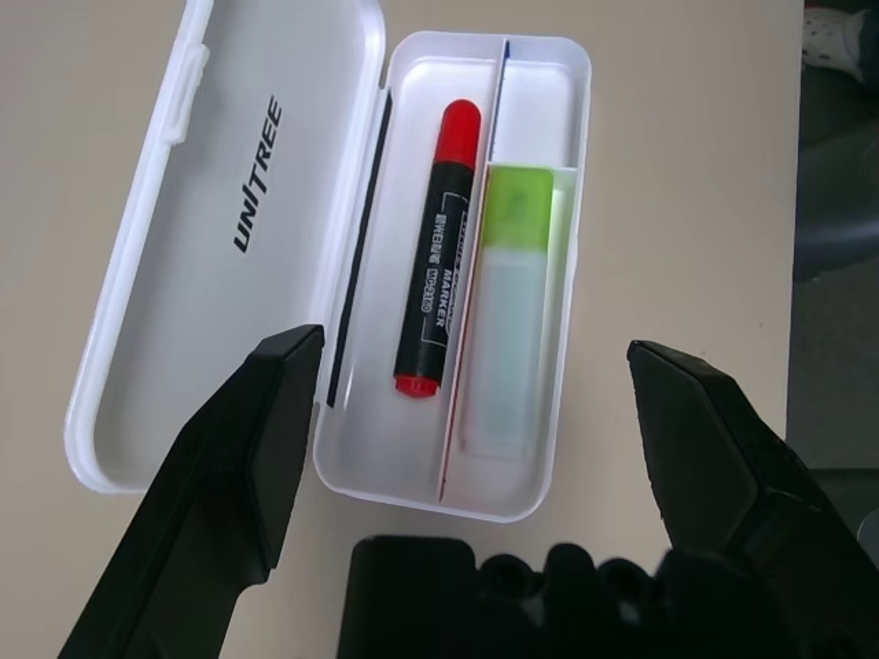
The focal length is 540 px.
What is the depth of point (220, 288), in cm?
16.5
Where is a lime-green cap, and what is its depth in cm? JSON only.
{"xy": [519, 191], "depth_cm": 21.4}
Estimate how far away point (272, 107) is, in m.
0.182
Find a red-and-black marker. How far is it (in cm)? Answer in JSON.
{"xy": [419, 364], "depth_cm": 19.9}
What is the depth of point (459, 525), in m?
0.197
